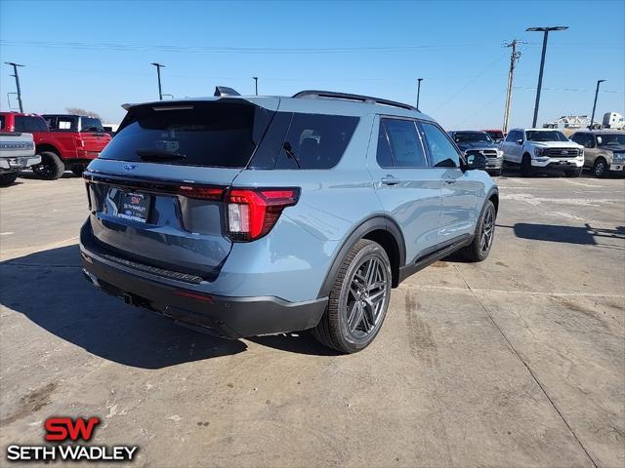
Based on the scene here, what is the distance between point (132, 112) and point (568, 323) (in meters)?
4.09

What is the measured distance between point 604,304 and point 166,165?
171 inches

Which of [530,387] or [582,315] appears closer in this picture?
[530,387]

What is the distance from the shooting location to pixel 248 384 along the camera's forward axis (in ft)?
9.36

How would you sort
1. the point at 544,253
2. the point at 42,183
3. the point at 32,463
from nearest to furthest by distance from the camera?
the point at 32,463 < the point at 544,253 < the point at 42,183

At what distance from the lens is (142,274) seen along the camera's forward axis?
2658 mm

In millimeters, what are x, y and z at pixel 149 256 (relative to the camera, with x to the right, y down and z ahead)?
(-1003, 142, 2676)

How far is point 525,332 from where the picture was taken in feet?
12.0

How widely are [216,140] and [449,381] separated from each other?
2183 mm

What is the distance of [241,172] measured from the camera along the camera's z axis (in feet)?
7.79

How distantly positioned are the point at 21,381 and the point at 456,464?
2.73m

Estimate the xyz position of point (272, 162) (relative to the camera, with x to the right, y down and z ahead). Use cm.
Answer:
(-23, -42, 251)

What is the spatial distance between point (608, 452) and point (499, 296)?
2280mm

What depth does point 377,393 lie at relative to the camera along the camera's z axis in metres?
2.78

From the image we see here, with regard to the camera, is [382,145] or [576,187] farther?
[576,187]

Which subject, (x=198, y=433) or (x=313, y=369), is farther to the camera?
(x=313, y=369)

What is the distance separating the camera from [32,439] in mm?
2332

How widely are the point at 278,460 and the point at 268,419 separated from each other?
1.09 ft

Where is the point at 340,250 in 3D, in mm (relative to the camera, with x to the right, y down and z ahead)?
(181, 105, 2826)

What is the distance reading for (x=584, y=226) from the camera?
809 centimetres

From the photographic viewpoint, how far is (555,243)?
6.80 meters

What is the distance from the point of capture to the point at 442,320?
3.88 meters

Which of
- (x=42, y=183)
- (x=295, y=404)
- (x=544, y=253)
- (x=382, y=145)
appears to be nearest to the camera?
(x=295, y=404)
